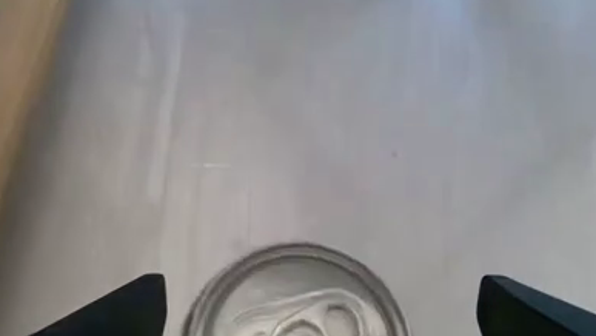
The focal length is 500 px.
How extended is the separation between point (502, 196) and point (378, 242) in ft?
0.252

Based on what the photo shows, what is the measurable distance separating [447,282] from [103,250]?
0.175 metres

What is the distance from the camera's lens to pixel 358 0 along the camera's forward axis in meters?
0.347

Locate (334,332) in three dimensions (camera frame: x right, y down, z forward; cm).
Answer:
(0.9, 3.9, 11.7)

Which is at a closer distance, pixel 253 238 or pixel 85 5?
pixel 253 238

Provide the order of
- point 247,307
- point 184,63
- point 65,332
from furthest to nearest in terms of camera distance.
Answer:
point 184,63 > point 247,307 > point 65,332

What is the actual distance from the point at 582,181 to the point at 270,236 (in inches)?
7.04

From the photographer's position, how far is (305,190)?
0.273m

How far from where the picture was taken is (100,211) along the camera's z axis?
256mm

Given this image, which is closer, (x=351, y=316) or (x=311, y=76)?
(x=351, y=316)

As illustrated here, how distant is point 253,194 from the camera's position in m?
0.269

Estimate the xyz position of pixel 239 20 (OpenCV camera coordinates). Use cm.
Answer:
(-3.9, -9.5, 33.0)

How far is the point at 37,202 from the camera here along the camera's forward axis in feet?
0.838

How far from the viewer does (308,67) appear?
31.5cm

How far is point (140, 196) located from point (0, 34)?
0.110 m

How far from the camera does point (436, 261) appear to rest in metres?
0.259

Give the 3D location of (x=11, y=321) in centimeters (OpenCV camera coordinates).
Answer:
(-13.8, 7.3, 22.3)

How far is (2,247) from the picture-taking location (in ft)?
0.791

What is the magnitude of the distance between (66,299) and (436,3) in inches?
11.55

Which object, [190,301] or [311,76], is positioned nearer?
[190,301]

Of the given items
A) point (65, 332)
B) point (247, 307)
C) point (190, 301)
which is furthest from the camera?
point (190, 301)

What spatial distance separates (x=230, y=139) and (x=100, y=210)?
0.081 metres

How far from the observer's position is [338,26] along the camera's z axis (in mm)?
334
